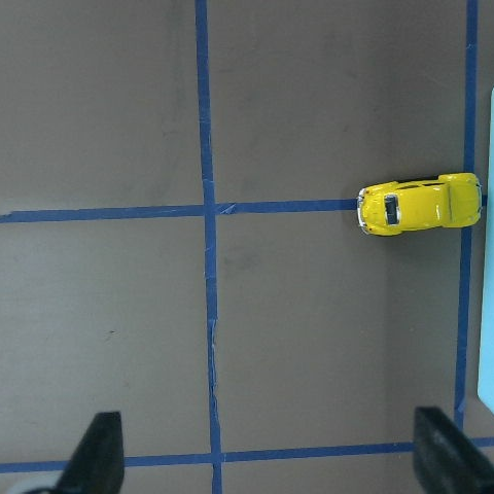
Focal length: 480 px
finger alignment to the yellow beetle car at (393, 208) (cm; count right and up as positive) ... 12.6, 6.3
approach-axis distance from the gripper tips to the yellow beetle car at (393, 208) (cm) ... 25.4
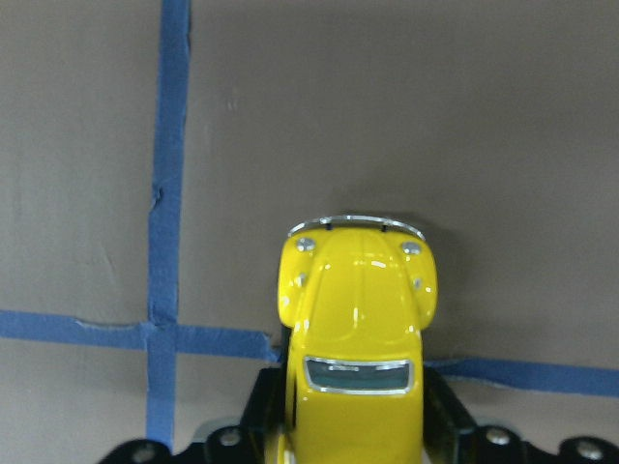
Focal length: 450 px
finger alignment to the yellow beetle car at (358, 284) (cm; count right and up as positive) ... 0.1, 4.6
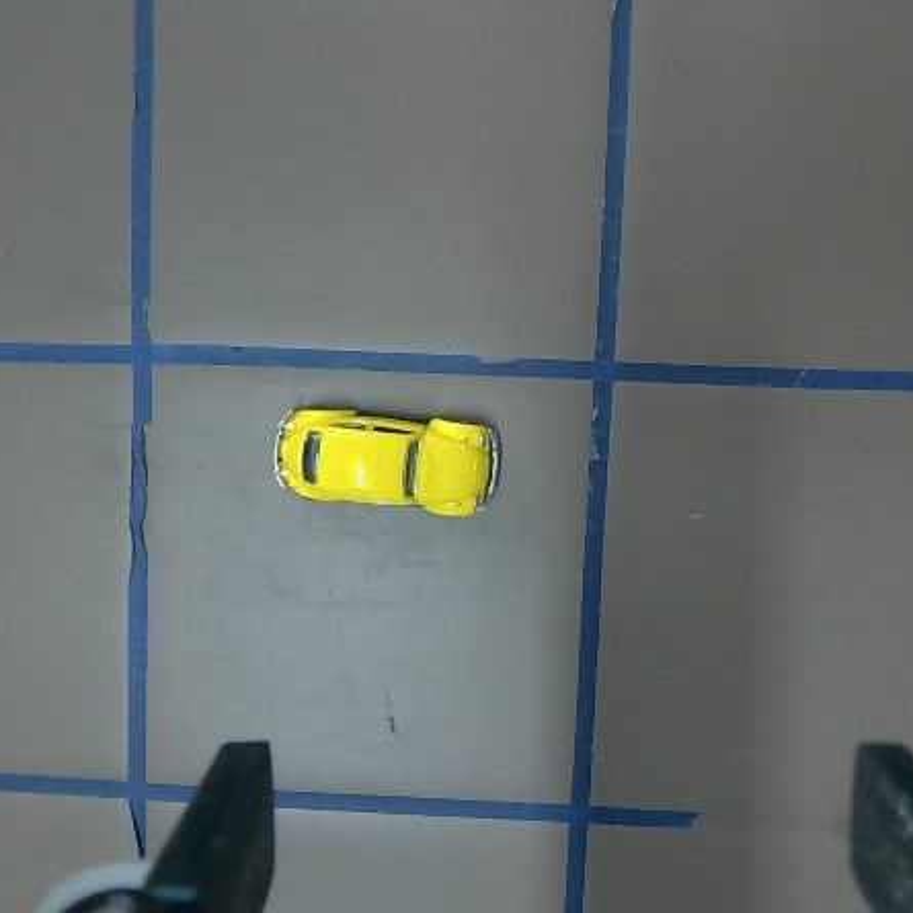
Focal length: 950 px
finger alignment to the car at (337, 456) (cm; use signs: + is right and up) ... -8.5, 0.8
